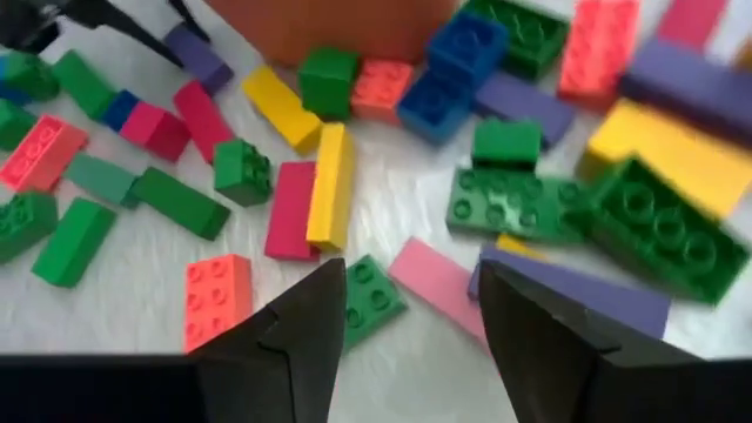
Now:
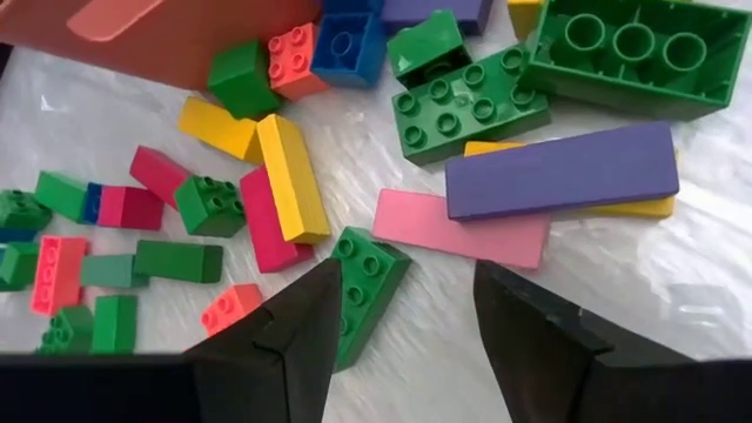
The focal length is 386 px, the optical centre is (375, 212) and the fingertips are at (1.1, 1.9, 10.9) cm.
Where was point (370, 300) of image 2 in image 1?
[363, 326]
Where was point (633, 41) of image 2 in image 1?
[667, 228]
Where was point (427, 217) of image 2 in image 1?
[444, 281]
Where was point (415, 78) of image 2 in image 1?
[483, 161]
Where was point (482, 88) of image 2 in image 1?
[535, 200]
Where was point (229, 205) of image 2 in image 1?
[261, 179]
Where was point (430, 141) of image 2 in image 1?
[473, 219]
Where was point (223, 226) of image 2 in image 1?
[246, 195]
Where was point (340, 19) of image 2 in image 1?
[439, 78]
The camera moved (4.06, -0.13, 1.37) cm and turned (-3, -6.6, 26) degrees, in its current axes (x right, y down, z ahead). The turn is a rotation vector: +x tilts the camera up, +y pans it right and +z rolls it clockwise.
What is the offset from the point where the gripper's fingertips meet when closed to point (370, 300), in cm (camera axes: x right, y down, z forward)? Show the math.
Same point in image 1: (363, 326)
Lens distortion: small
Without the rotation = (363, 326) rotated by (3, 6.6, -26) degrees = (453, 290)
Shift in x = 453 - 370 = 83 px
Pixels from centre = 453 - 375 = 78 px
Depth = (focal length * move right - pixels from centre * move ahead) / shift = (386 * 4.06 - 78 * 1.37) / 83 = (1567.16 - 106.86) / 83 = 1460.3 / 83 = 17.6 cm
Right of the camera = (x - centre x) * depth / focal length = (370 - 375) * 17.6 / 386 = -0.2 cm
Down from the camera = (y - centre y) * depth / focal length = (300 - 212) * 17.6 / 386 = 4.0 cm
Offset = (right, down, depth) - fingertips = (-0.2, 4.0, 17.6) - (1.1, 1.9, 10.9) = (-1.3, 2.1, 6.7) cm
Would closing now pinch that exact spot? no
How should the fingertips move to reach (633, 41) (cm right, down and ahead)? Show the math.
Same point in image 1: (667, 228)
Lens distortion: small
Without the rotation = (667, 228) rotated by (3, 6.6, -26) degrees = (715, 55)
Shift in x = 715 - 633 = 82 px
Pixels from centre = 715 - 375 = 340 px
Depth = (focal length * move right - pixels from centre * move ahead) / shift = (386 * 4.06 - 340 * 1.37) / 82 = (1567.16 - 465.8) / 82 = 1101.36 / 82 = 13.4 cm
Right of the camera: about 9.1 cm
Down from the camera: about -6.0 cm
Offset = (right, down, depth) - fingertips = (9.1, -6.0, 13.4) - (1.1, 1.9, 10.9) = (8.0, -7.9, 2.5) cm
Would closing now pinch that exact spot? no
